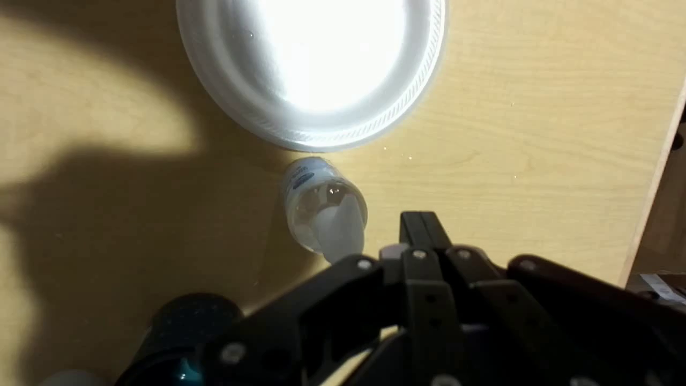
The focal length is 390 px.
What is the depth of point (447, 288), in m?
0.102
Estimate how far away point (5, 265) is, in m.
0.328
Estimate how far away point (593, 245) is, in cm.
47.2
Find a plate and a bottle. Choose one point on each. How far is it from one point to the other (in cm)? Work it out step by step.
Plate: at (316, 139), depth ≈ 34.5 cm
Bottle: at (307, 174), depth ≈ 29.8 cm
Gap in the image plane ≈ 3.4 cm
Depth gap = 34.5 - 29.8 = 4.7 cm
Total distance = sqrt(gap in the image plane^2 + depth gap^2) = sqrt(3.4^2 + 4.7^2) = 5.8 cm
